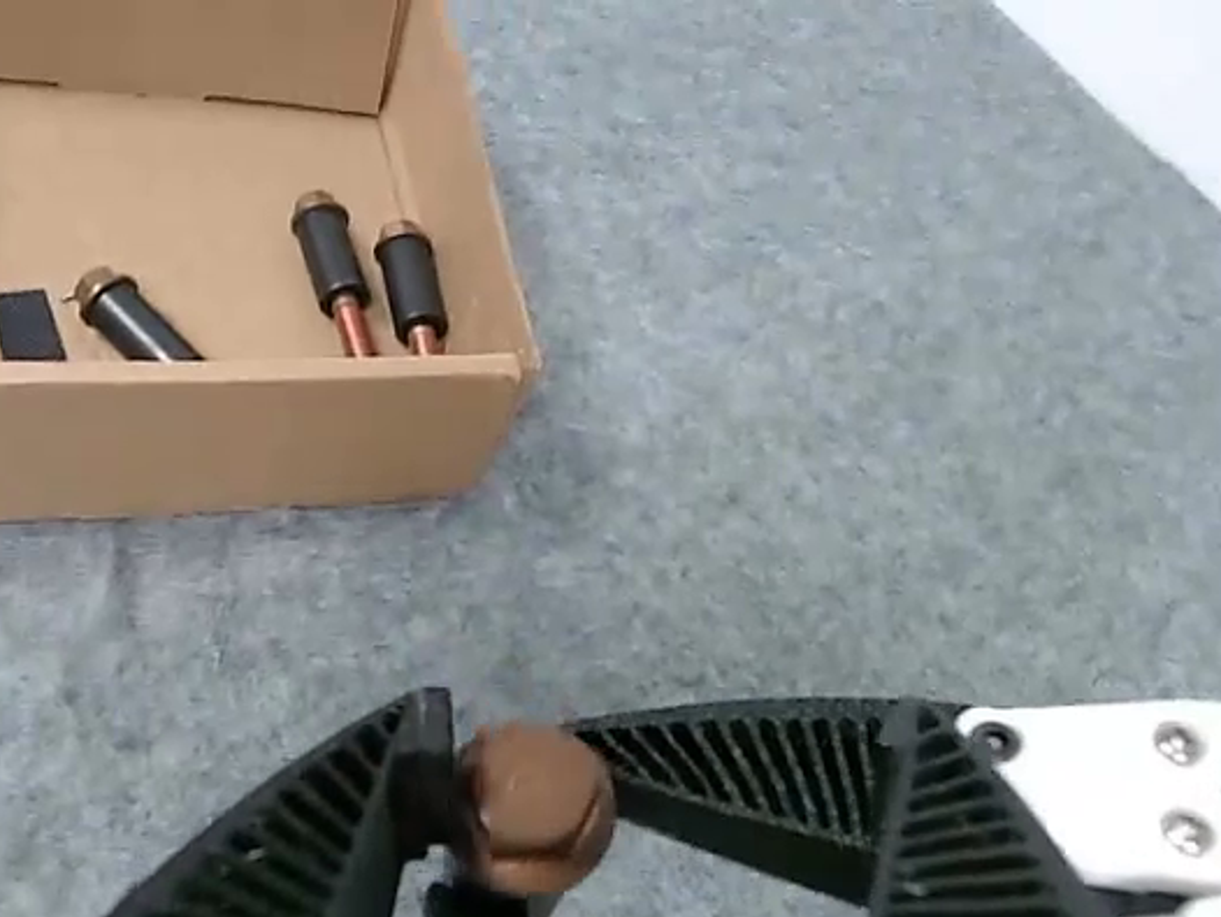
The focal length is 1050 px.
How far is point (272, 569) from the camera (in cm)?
30.5
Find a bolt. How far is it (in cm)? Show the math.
Position in the image: (532, 811)
Edge pixels: (514, 897), (551, 724)
Apparent size = √((551 - 514)² + (897 - 724)²) = 177 px
Physical size ≈ 2.1 cm
Distance from the camera = focal length · physical size / apparent size = 1050 · 2.1 / 177 = 12.5 cm
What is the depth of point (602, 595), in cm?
32.9
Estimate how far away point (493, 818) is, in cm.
12.3
